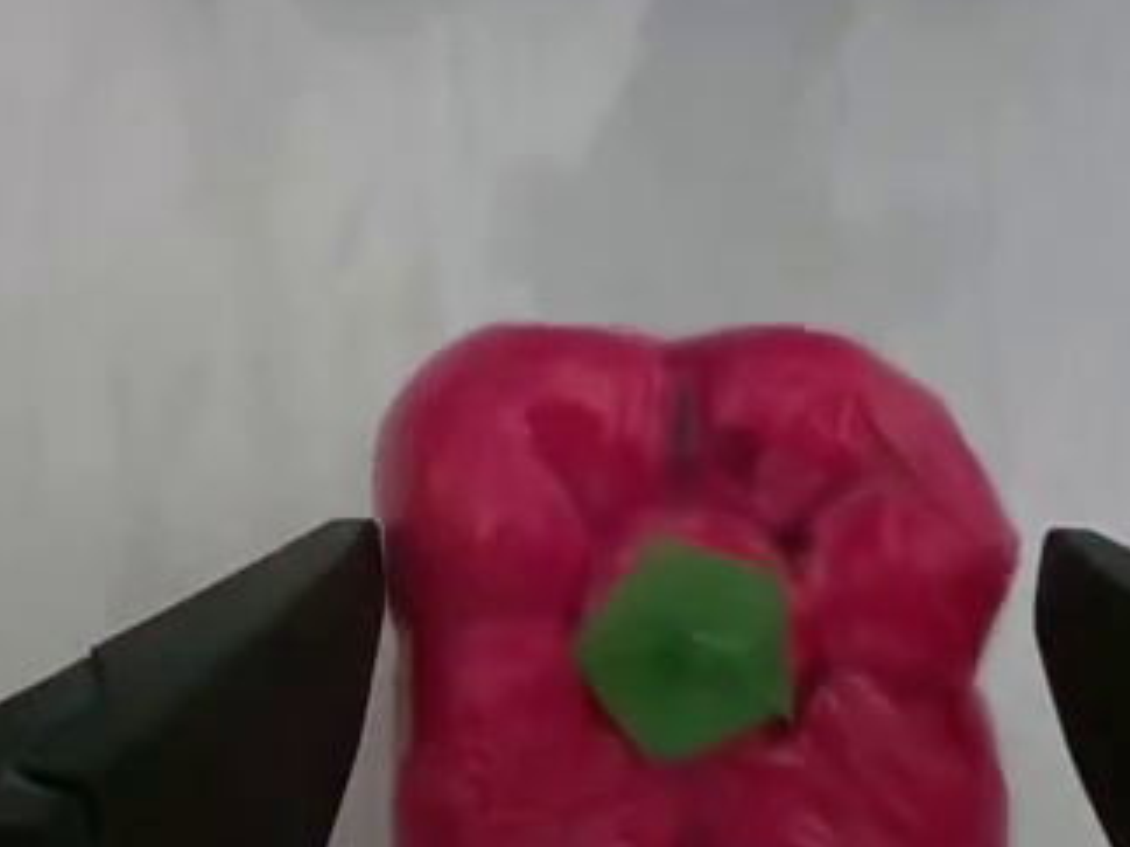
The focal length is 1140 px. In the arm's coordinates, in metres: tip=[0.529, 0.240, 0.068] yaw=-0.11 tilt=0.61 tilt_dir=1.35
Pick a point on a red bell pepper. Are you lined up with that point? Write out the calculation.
Red bell pepper: pixel (701, 645)
Going straight down, the gripper lands at: (724, 561)
Gap right in the picture: about -0.005 m
Gap up in the picture: about -0.008 m
Picture right, in the arm's axes = (cos(yaw), sin(yaw)) = (cos(-0.11), sin(-0.11)) = (0.994, -0.110)
Picture up, in the arm's axes = (-sin(yaw), cos(yaw)) = (0.110, 0.994)
Move = gap right * picture right + gap up * picture up = -0.005 * (0.994, -0.110) + (-0.008) * (0.110, 0.994) = (-0.006, -0.007) m
Goal = tip + move = (0.529, 0.240) + (-0.006, -0.007) = (0.523, 0.233) m
Distance to move = sqrt((-0.006)^2 + (-0.007)^2) = 0.009 m
Lined up (within 0.02 m)? 0.009 < 0.02, so yes
